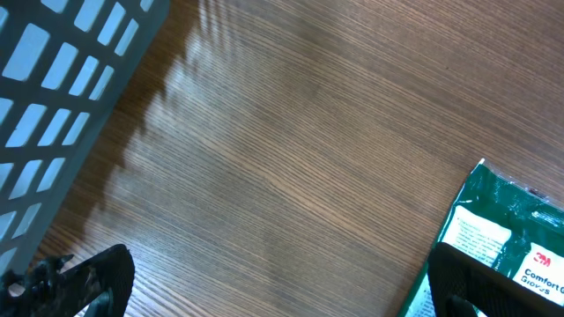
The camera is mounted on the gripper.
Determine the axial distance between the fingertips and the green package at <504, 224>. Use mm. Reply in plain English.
The axial distance from the jaws to the green package at <504, 224> is 131 millimeters.
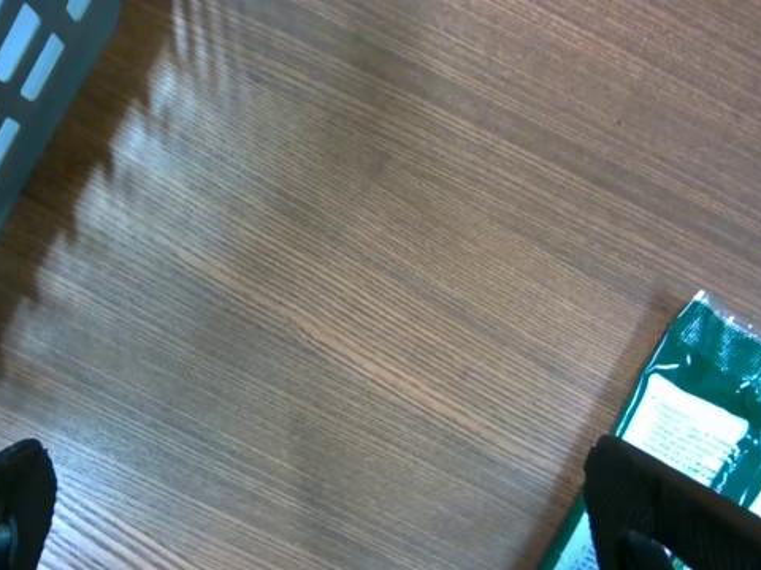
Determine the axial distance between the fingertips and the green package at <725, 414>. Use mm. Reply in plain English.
The axial distance from the jaws to the green package at <725, 414> is 128 millimeters.
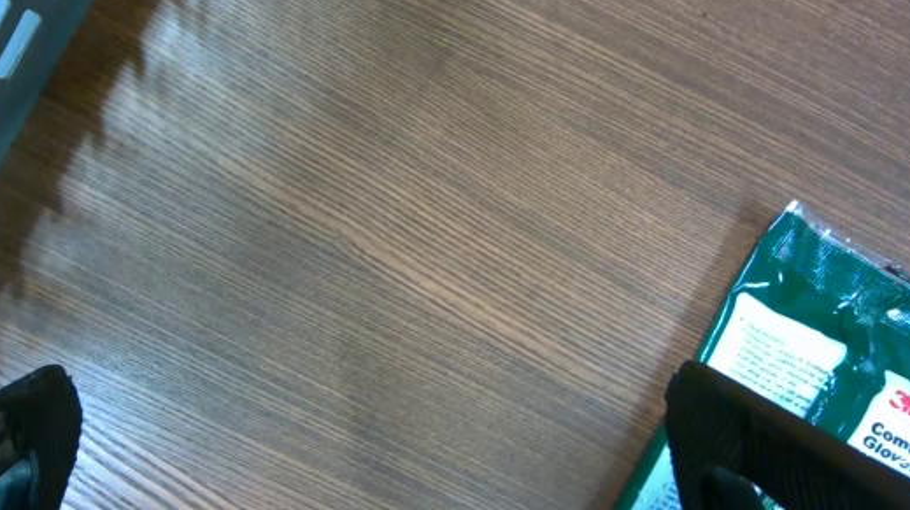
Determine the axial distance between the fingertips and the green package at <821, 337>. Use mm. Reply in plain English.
The axial distance from the jaws to the green package at <821, 337> is 128 millimeters.
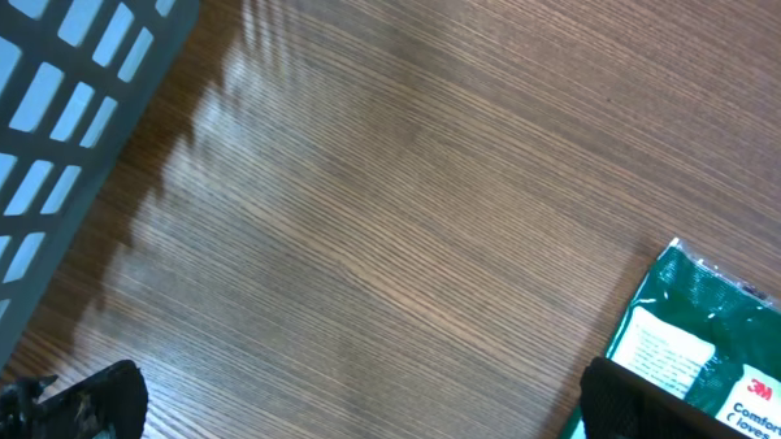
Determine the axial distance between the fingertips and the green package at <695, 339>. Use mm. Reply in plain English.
The axial distance from the jaws to the green package at <695, 339> is 128 millimeters.
